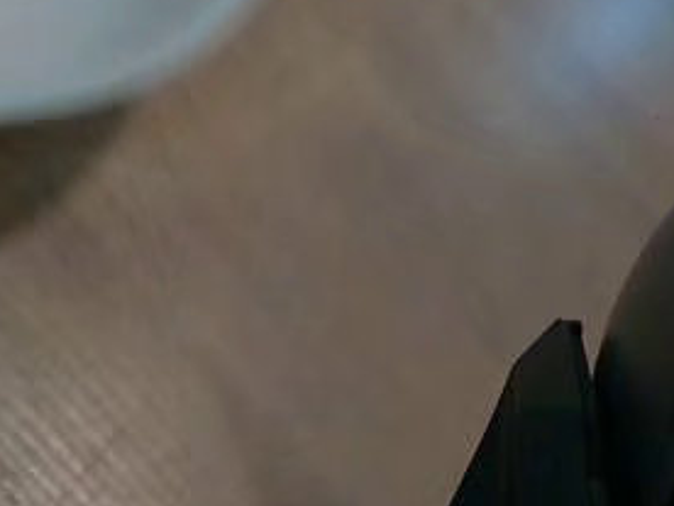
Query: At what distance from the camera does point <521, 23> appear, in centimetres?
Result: 28.6 centimetres
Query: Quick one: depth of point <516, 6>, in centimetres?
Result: 28.8 centimetres
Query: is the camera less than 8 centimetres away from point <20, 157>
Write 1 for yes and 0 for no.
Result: 0
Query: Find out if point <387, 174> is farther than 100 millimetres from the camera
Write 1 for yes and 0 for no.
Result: 1
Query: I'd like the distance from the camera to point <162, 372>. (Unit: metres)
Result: 0.176 metres
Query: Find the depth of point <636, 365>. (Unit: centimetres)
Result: 7.8 centimetres
